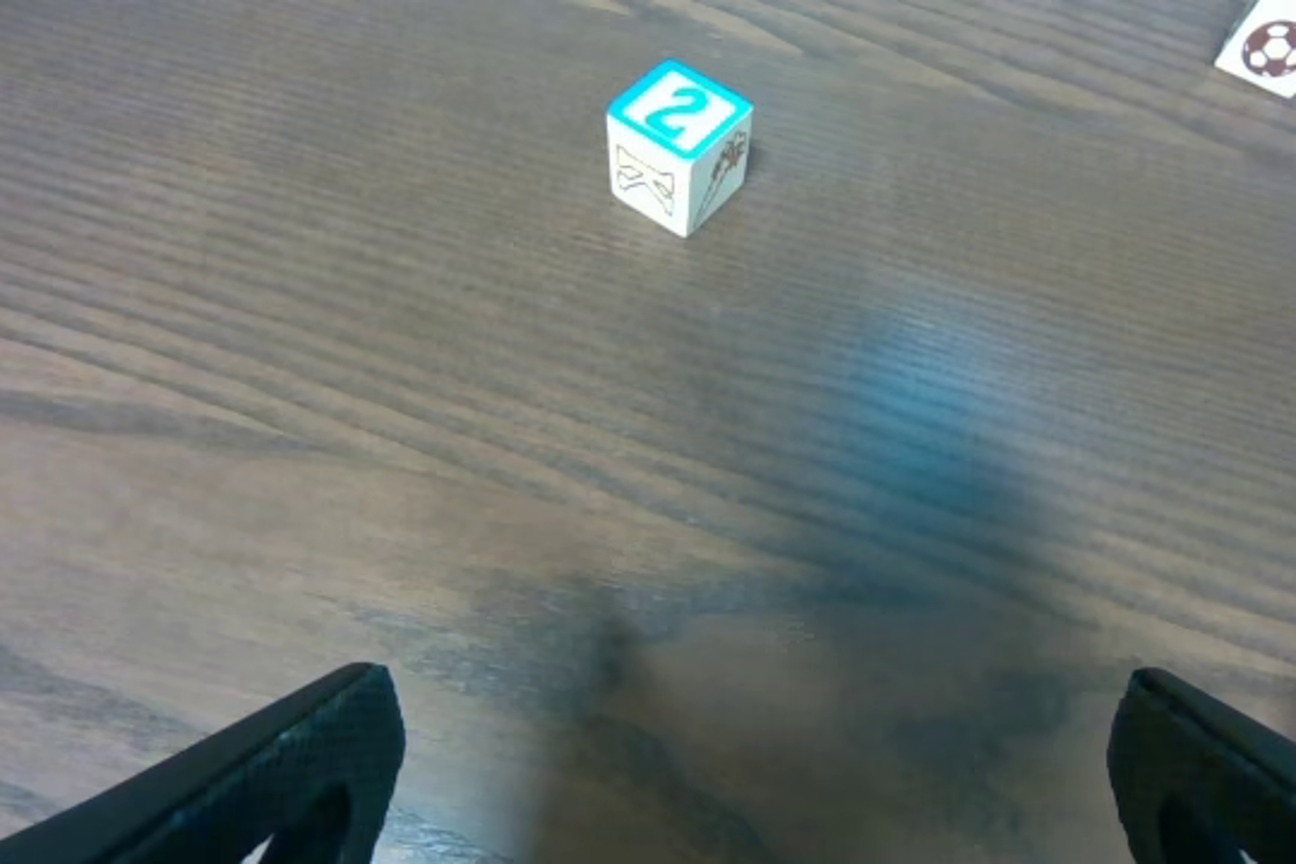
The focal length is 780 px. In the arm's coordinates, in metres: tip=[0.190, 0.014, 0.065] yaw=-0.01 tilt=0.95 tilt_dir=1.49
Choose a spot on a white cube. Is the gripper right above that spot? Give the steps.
White cube: at (678, 121)
Going straight down, the gripper lands at: (704, 767)
Gap right in the picture ≈ -0.016 m
Gap up in the picture ≈ 0.155 m
Picture right, in the arm's axes = (cos(yaw), sin(yaw)) = (cos(-0.01), sin(-0.01)) = (1.000, -0.010)
Picture up, in the arm's axes = (-sin(yaw), cos(yaw)) = (0.010, 1.000)
Move = gap right × picture right + gap up × picture up = -0.016 × (1.000, -0.010) + 0.155 × (0.010, 1.000) = (-0.014, 0.155) m
New position = tip + move = (0.190, 0.014) + (-0.014, 0.155) = (0.176, 0.169) m
Length of the move = √((-0.014)² + 0.155²) = 0.156 m
Lined up (within 0.02 m)? 0.156 ≥ 0.02, so no
